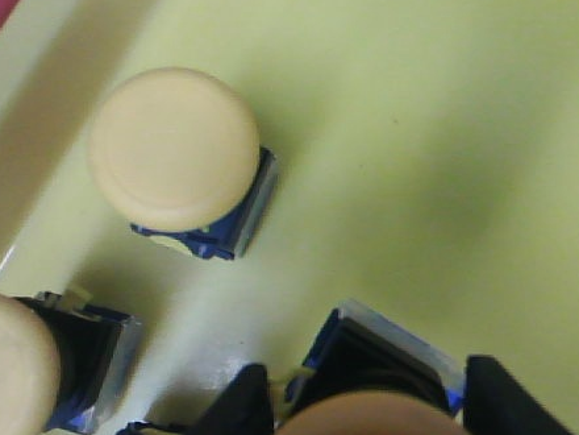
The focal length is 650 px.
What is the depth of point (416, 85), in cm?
23.5
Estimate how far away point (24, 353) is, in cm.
14.3
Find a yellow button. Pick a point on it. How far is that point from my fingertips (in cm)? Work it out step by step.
Where the fingertips would meet: at (379, 412), depth ≈ 11.7 cm
Yellow button: at (175, 136), depth ≈ 14.9 cm
Ahead = object depth - fingertip depth = 14.9 - 11.7 = 3.2 cm
Right of the fingertips ≈ -4.6 cm
Down from the fingertips ≈ -5.4 cm
Straight-line distance = sqrt(ahead^2 + right^2 + down^2) = sqrt(3.2^2 + (-4.6)^2 + (-5.4)^2) = 7.8 cm
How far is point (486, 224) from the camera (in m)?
0.231
